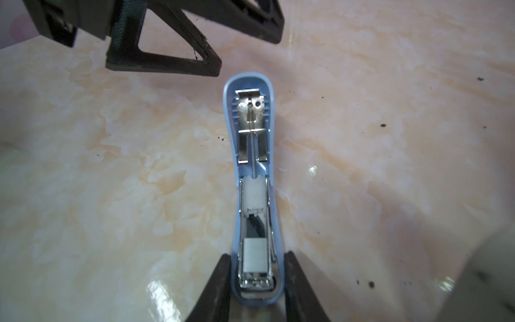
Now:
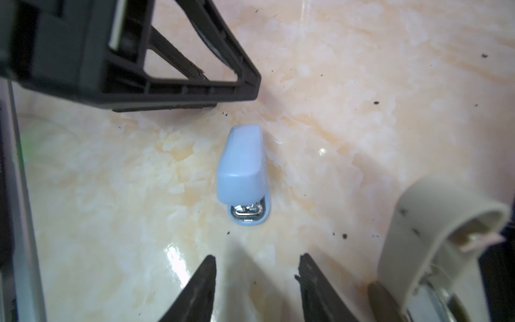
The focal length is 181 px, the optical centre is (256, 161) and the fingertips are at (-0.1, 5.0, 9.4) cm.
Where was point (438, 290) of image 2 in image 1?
out of view
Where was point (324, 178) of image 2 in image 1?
[338, 212]
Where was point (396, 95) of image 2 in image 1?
[402, 117]
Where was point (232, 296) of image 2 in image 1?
out of view
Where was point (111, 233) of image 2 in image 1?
[77, 291]
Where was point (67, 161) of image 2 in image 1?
[29, 196]
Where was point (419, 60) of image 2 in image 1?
[418, 83]
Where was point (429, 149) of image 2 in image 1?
[448, 175]
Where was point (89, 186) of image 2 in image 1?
[52, 229]
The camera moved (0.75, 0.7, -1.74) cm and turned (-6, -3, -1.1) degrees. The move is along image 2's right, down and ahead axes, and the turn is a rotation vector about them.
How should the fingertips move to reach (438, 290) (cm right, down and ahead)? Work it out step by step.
Match in image 1: out of view, so can't triangulate
Depth ≈ 7.5 cm
Right of the camera ≈ 7.6 cm
Down from the camera ≈ 5.0 cm
Offset = (right, down, depth) − fingertips = (7.6, 5.0, 7.5) − (-0.1, 5.0, 9.4) = (7.7, 0.0, -1.9) cm
Between the fingers? no
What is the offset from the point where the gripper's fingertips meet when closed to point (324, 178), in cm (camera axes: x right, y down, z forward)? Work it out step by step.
Match in image 1: (338, 212)
Lens distortion: small
With the camera's turn undone = (338, 212) rotated by (6, 3, 1.1) degrees = (347, 195)
Shift in x = 347 − 324 = 23 px
Pixels from centre = 347 − 256 = 91 px
Depth = (focal length × move right − pixels from centre × move ahead) / shift = (181 × 0.75 − 91 × (-1.74)) / 23 = (135.75 − (-158.34)) / 23 = 294.09 / 23 = 12.8 cm
Right of the camera = (x − centre x) × depth / focal length = (324 − 256) × 12.8 / 181 = 4.8 cm
Down from the camera = (y − centre y) × depth / focal length = (178 − 161) × 12.8 / 181 = 1.2 cm
Offset = (right, down, depth) − fingertips = (4.8, 1.2, 12.8) − (-0.1, 5.0, 9.4) = (4.9, -3.8, 3.4) cm
Between the fingers? no
